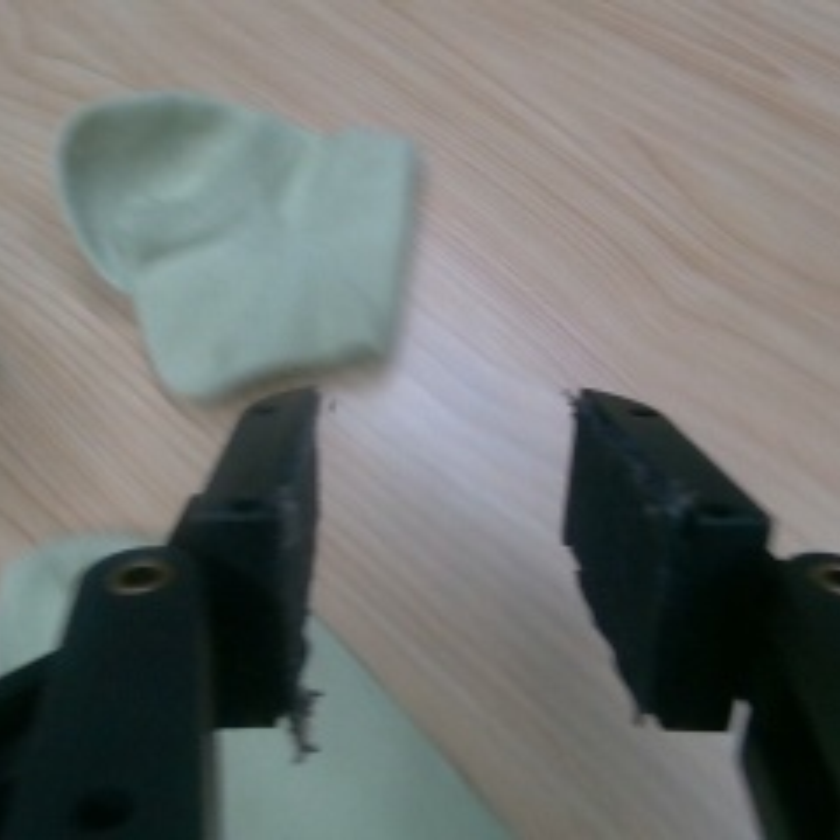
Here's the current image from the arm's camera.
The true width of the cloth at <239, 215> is 3.7in.
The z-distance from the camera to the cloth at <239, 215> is 8.7in.
